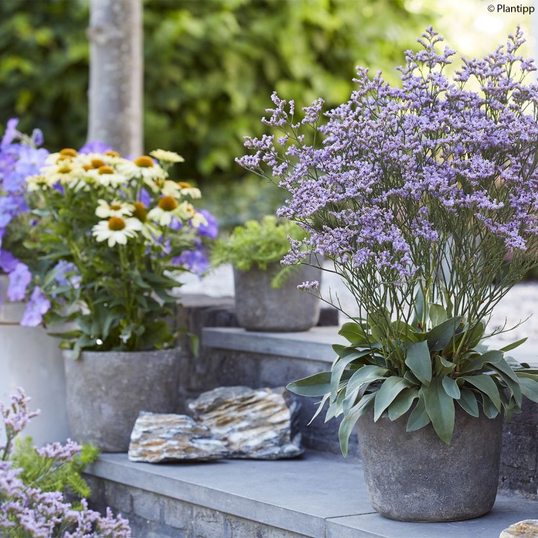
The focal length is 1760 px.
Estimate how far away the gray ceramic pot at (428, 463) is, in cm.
361.1
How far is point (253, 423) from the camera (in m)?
5.191
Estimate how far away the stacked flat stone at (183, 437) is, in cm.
501.6
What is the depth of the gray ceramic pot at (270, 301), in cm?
560.9
